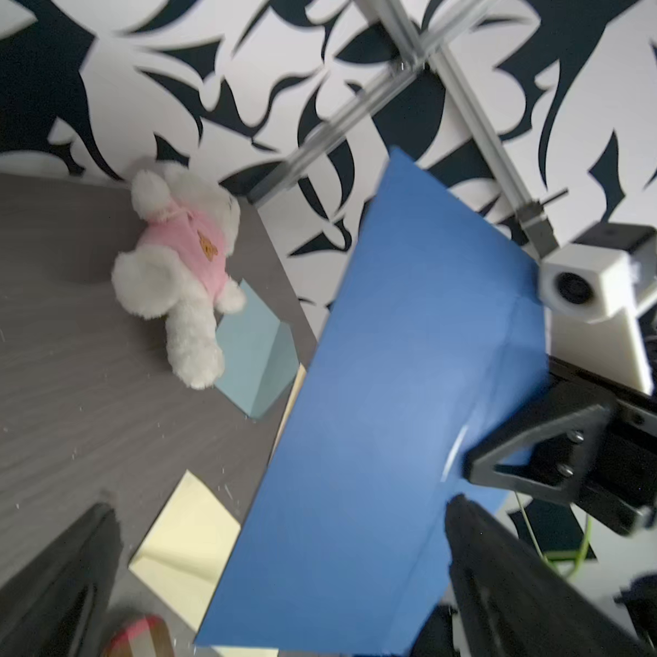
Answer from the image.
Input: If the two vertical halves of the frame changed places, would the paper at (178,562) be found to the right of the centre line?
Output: yes
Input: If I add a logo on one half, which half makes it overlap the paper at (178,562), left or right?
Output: left
